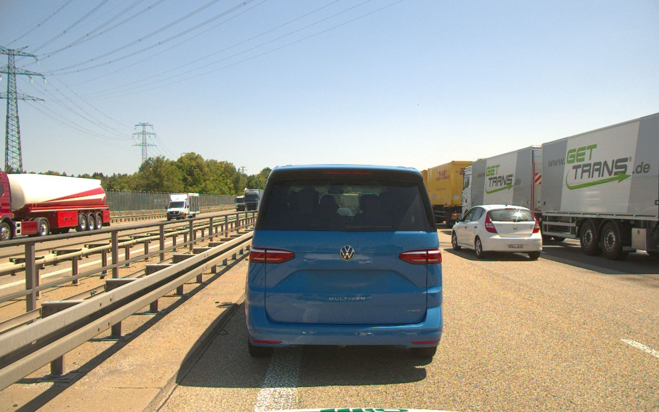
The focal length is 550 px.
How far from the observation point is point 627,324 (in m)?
7.15

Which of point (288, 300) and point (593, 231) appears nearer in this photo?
point (288, 300)

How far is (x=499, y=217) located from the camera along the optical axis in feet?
50.3

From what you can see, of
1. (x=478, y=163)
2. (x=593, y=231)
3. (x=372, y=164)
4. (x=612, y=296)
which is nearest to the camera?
(x=372, y=164)

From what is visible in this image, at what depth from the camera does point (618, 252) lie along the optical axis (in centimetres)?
1544

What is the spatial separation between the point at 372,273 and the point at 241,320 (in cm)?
300

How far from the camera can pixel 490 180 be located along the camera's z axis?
26351 millimetres

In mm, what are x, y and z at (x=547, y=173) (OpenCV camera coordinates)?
(7659, -981, 19929)

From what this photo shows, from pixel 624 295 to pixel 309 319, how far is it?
7.04 meters

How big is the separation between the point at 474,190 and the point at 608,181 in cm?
1322

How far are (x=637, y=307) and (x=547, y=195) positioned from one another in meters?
12.1

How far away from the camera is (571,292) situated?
32.1ft

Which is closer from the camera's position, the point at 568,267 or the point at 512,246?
the point at 568,267

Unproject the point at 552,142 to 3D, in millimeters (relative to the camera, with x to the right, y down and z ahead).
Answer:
(7708, -2037, 19653)

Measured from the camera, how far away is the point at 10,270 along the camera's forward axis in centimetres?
749

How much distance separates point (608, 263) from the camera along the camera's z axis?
47.4 ft

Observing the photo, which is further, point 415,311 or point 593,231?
point 593,231

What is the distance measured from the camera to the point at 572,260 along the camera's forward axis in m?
15.2

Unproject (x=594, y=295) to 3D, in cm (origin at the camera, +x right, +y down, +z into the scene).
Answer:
(445, 151, 948)

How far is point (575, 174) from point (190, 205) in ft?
177

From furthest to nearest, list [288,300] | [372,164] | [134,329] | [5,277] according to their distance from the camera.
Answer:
[5,277], [134,329], [372,164], [288,300]

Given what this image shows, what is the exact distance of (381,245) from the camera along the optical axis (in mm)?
4822

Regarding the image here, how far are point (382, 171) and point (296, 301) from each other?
1315 millimetres
